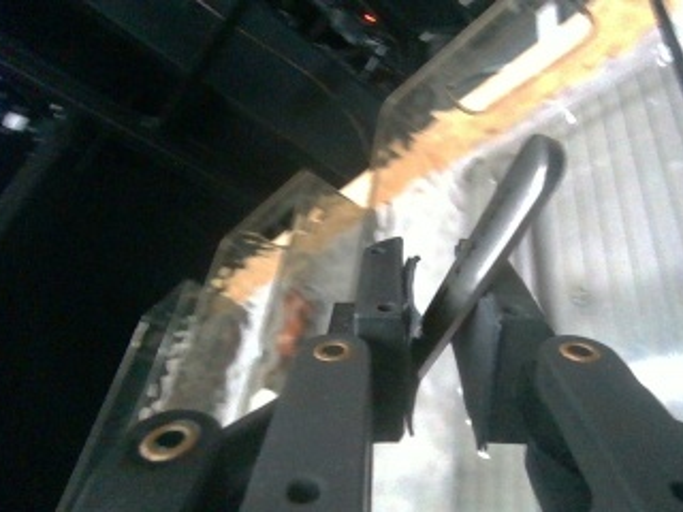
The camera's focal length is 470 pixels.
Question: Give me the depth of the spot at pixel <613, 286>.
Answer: 0.189 meters.

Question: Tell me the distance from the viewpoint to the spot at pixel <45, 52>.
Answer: 1.099 meters.

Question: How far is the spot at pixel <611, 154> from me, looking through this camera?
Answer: 0.219 meters.

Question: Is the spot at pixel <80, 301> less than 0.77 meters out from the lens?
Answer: No.

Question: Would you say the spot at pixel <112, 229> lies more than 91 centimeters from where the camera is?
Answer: Yes.

